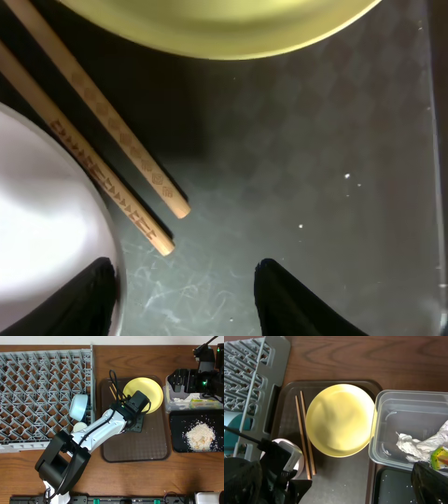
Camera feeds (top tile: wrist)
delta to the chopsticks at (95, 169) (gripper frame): 3.4 cm to the left; 1.7 cm up; 3.9 cm forward
